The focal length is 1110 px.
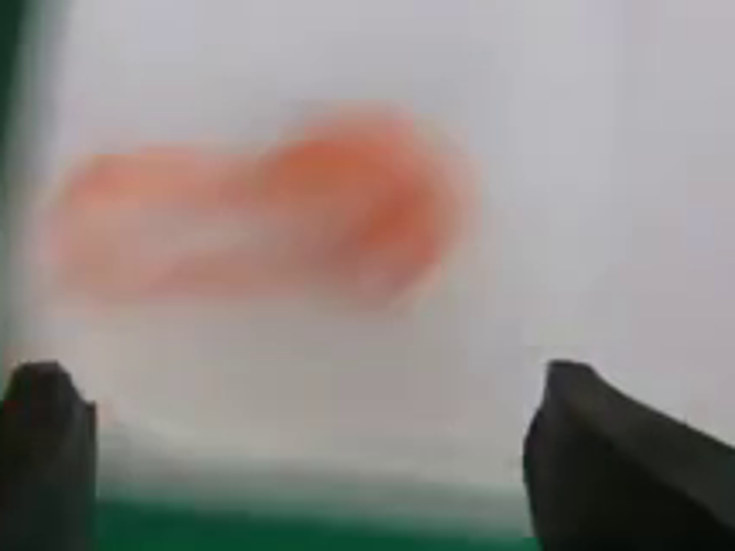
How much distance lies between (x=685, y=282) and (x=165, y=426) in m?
0.120

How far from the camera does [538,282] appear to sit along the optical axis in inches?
9.62

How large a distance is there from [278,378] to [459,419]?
0.041 metres

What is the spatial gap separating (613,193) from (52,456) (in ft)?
0.628

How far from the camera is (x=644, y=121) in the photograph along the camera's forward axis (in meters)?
0.257

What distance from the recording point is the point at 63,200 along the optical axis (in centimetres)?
20.4

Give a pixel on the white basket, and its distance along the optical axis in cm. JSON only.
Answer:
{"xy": [644, 15], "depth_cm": 25.9}

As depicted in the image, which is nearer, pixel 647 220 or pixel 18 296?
pixel 18 296

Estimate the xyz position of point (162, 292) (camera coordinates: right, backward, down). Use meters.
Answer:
(-0.039, -0.208, 0.003)

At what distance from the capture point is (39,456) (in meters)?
0.079

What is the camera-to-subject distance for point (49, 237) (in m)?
0.202

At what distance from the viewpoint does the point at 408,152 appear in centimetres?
23.5

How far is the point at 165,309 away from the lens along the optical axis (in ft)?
0.682

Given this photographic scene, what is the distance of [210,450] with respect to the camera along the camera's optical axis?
21.8cm

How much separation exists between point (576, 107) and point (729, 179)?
4.1 cm

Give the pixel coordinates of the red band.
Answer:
(251, 207)

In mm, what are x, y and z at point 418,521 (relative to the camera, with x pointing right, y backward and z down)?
(10, -235, 51)
